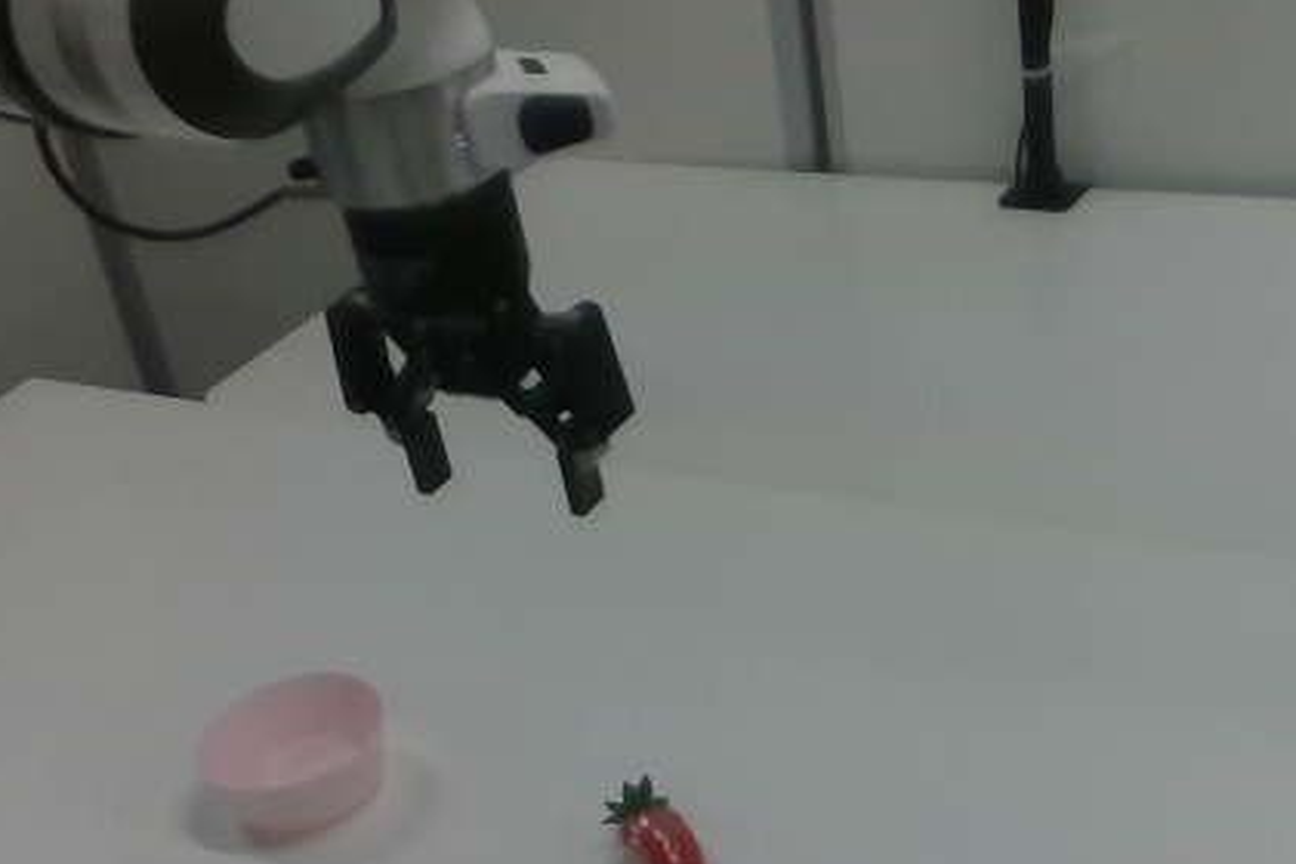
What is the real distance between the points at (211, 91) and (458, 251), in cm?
15.1
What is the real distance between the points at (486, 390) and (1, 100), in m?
0.237
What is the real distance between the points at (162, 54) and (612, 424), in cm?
26.2
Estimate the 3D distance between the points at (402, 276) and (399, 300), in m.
0.013
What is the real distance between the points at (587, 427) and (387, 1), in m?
0.208
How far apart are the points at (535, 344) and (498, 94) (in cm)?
12.1
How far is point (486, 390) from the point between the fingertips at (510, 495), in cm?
6.8
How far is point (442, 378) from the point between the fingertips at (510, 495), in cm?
7.2
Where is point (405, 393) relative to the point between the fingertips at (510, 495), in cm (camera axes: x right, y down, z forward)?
-4.5, -4.6, -3.3
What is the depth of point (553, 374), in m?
0.865
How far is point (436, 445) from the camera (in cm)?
92.6
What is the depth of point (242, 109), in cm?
68.7
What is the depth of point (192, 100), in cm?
67.7
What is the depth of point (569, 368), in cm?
83.1
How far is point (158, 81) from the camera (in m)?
0.670
